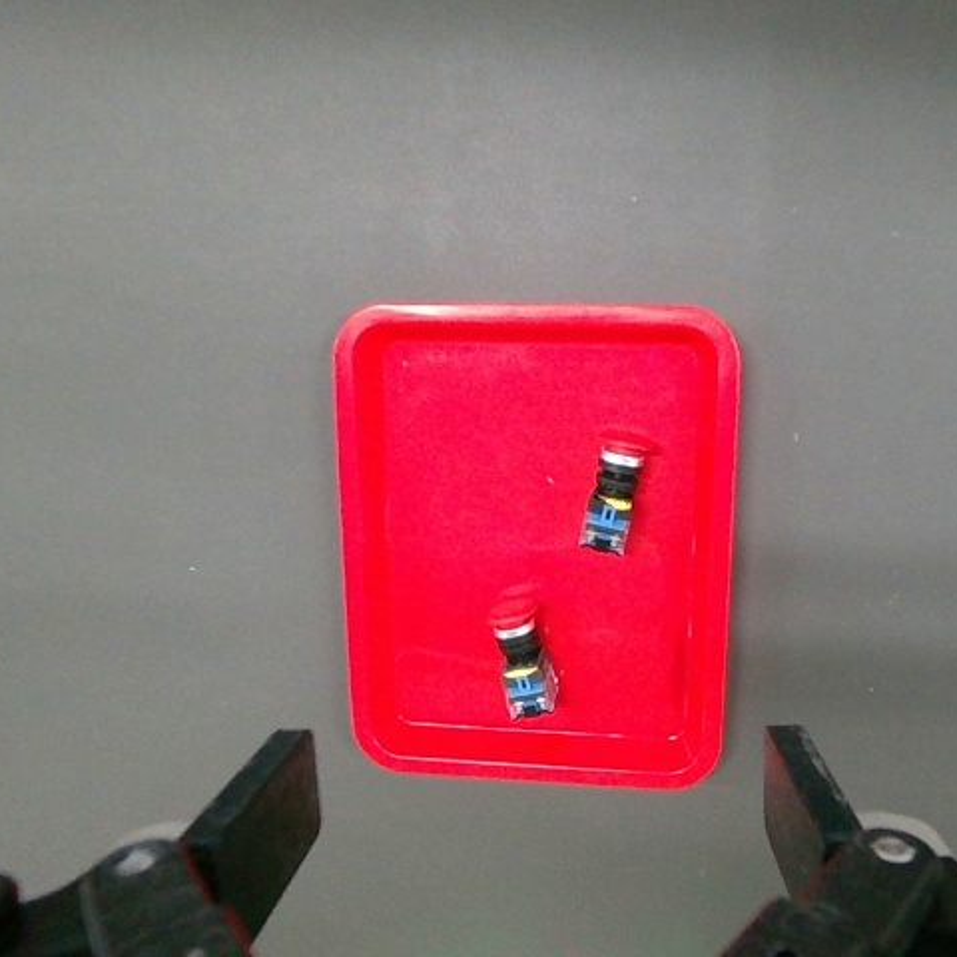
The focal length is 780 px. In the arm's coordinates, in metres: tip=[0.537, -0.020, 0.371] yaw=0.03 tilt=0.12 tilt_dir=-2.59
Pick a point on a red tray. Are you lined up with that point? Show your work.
Red tray: at (477, 409)
Where the gripper would land: (631, 503)
Error right in the image ≈ -0.107 m
Error up in the image ≈ 0.061 m
Image right, in the arm's axes = (cos(yaw), sin(yaw)) = (cos(0.03), sin(0.03)) = (1.000, 0.030)
Image up, in the arm's axes = (-sin(yaw), cos(yaw)) = (-0.030, 1.000)
Move = error right · image right + error up · image up = -0.107 · (1.000, 0.030) + 0.061 · (-0.030, 1.000) = (-0.109, 0.058) m
Target = tip + move = (0.537, -0.020) + (-0.109, 0.058) = (0.428, 0.038) m
Length of the move = √((-0.109)² + 0.058²) = 0.123 m
Lined up (within 0.02 m)? 0.123 ≥ 0.02, so no
